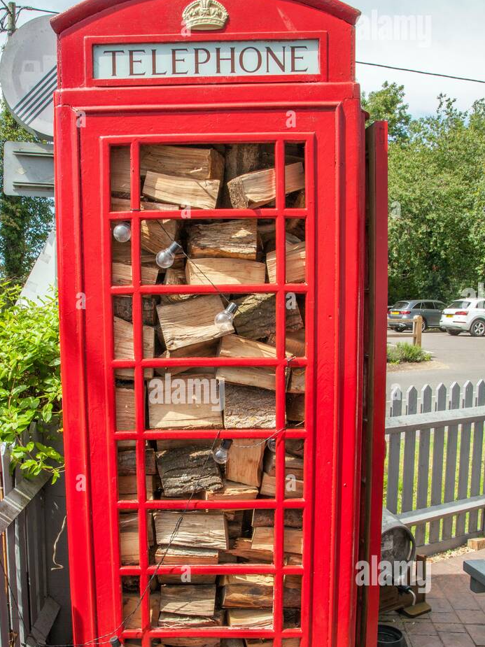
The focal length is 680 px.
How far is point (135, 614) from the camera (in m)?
2.959
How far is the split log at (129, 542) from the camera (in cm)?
290.6
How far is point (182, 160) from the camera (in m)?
2.672
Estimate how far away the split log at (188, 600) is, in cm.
296.1
